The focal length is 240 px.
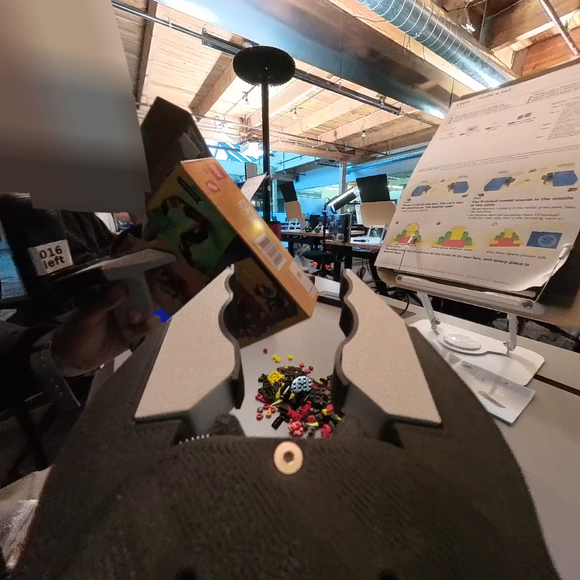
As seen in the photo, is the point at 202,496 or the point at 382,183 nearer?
the point at 202,496

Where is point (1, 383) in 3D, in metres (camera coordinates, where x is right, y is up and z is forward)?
(-0.328, -0.106, 0.277)

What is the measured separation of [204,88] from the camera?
4.82 meters

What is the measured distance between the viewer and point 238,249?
0.641 ft

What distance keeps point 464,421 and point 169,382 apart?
0.08 meters

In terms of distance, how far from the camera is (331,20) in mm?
2356

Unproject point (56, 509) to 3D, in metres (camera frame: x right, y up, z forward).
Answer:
(-0.044, -0.041, 0.046)

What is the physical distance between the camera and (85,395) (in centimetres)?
115.1

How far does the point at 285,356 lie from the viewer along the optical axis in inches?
18.45

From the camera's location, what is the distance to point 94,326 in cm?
26.0

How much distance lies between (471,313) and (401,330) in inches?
90.09

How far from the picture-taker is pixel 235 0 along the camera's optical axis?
74.63 inches

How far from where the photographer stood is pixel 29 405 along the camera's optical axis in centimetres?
116.2

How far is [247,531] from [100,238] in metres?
1.21

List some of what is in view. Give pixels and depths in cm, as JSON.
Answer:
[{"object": "booklet", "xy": [492, 392], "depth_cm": 36.3}, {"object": "box", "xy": [238, 226], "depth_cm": 19.1}, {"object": "instruction sheet", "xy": [486, 204], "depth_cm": 41.4}, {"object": "white stand", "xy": [489, 354], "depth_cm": 46.4}]

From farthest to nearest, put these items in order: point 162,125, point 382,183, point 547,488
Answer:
point 382,183 > point 547,488 > point 162,125

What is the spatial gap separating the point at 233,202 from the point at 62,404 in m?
0.29

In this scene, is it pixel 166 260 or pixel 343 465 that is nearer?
pixel 343 465
